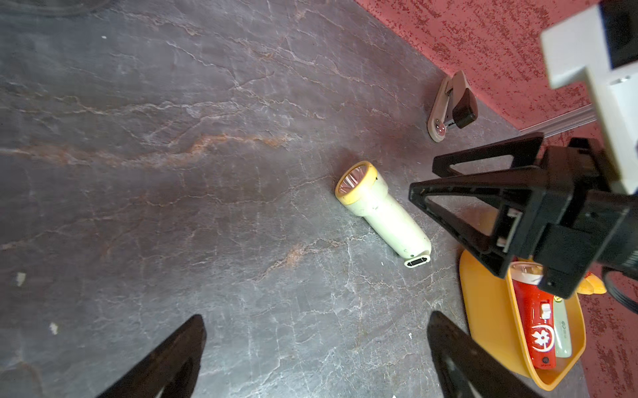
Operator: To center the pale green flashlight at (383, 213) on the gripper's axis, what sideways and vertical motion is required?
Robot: Right by 6.5 cm / down by 2.2 cm.
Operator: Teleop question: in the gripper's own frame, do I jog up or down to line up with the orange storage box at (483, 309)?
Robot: Down.
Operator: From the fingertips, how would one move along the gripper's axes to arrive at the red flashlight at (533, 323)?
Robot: Right by 26.3 cm / down by 16.2 cm / forward by 11.4 cm.
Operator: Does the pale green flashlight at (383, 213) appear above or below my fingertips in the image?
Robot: Above.
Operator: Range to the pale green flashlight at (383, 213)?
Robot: 21.5 cm.
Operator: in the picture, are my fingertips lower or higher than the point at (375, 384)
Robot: Higher.
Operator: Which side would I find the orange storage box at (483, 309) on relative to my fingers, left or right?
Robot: Right.
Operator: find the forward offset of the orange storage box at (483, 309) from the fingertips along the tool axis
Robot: 12.7 cm.
